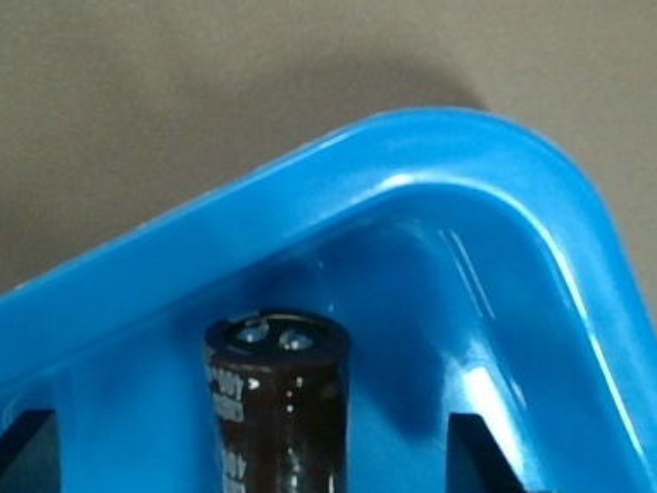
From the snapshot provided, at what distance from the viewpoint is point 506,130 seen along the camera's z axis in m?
0.111

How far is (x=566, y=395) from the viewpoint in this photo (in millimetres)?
141

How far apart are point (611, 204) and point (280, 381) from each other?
0.277 ft

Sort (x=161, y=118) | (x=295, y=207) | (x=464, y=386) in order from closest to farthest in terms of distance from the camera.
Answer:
(x=295, y=207) < (x=161, y=118) < (x=464, y=386)

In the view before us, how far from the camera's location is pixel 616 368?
0.413 ft

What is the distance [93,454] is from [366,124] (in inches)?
3.94

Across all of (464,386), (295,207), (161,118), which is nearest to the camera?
(295,207)

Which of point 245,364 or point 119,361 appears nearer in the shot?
point 245,364

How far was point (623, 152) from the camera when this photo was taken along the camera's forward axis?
0.149 meters

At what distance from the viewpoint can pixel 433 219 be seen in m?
0.140

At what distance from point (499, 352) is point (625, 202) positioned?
44mm

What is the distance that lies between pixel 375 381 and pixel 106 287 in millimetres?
69

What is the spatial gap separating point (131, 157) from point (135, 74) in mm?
17

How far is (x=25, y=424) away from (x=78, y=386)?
0.013 metres

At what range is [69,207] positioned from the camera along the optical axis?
139 millimetres

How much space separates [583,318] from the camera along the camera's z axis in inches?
4.85

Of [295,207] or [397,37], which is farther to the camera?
[397,37]

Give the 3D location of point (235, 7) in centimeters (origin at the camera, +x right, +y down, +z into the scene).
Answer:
(-1.9, -4.9, 13.2)

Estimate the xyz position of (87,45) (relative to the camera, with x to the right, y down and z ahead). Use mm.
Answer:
(-49, -41, 131)

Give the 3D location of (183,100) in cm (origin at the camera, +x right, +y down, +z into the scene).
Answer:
(-3.0, -3.0, 13.6)

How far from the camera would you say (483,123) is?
0.111 metres

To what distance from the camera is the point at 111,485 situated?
0.509ft

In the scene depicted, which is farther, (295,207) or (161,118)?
(161,118)
